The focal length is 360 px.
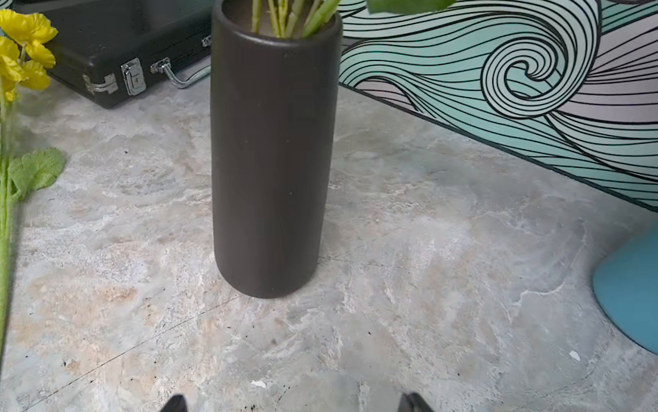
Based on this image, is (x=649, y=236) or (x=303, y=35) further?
(x=649, y=236)

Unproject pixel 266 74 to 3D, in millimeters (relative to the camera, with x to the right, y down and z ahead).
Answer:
(-35, -66, 191)

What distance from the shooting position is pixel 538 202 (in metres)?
0.49

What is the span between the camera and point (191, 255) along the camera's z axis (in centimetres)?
33.5

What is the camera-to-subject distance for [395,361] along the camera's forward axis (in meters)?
0.31

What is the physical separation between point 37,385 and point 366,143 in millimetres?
432

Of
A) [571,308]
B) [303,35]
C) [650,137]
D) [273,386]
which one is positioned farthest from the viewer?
[650,137]

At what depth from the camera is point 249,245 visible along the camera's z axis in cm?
27.8

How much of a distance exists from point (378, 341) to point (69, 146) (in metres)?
0.41

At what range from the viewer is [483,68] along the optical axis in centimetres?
53.3

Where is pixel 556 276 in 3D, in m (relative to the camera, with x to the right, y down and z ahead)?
(0.237, 0.070, 0.410)

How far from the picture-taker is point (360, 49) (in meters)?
0.59

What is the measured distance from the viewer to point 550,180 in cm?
53.2

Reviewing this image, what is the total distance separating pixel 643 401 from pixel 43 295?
52.0 cm

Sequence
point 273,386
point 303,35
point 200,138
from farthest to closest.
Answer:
point 200,138
point 273,386
point 303,35

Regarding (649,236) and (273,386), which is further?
(649,236)

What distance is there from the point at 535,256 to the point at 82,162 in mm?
524

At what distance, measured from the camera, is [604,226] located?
19.19 inches

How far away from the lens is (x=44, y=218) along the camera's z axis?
32.8 centimetres

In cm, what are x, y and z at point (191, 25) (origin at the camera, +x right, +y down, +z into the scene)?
(-21.6, -26.1, 53.5)

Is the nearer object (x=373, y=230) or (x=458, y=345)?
(x=458, y=345)

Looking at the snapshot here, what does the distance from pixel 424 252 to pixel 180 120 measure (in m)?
0.35

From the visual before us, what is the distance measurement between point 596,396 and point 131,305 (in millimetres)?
403
